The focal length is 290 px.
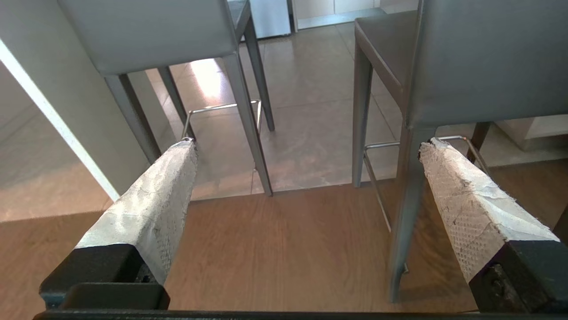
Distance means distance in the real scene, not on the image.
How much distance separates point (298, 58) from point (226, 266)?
151.4cm

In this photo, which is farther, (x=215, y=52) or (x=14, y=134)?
(x=14, y=134)

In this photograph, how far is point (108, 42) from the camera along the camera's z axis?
665mm

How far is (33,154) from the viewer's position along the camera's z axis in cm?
148.1

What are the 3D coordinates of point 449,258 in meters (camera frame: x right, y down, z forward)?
(0.453, 0.261, 0.786)

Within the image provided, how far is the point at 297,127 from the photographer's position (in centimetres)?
134.3

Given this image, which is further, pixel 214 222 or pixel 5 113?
pixel 5 113

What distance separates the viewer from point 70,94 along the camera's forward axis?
886mm

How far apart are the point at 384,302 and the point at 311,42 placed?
73.41 inches

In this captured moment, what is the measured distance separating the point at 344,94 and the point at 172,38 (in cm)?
101.9

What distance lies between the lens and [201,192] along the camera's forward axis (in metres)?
1.104

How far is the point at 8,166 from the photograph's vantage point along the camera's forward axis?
1.422 meters

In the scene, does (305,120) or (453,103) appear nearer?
(453,103)

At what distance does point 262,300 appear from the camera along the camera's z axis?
772 millimetres

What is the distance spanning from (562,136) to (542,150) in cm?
10.4

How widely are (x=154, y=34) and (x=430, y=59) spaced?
1.978ft

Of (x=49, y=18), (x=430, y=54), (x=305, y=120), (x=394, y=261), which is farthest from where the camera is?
(x=305, y=120)

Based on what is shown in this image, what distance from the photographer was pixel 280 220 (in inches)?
37.81

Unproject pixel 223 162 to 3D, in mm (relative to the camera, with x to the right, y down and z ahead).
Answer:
(-263, -5, 1226)

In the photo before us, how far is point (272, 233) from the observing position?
3.036 ft

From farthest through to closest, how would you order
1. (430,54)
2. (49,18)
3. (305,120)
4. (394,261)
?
(305,120)
(49,18)
(394,261)
(430,54)

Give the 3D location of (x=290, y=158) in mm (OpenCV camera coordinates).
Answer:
(22, -21, 1186)

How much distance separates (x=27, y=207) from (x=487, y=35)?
5.211 ft
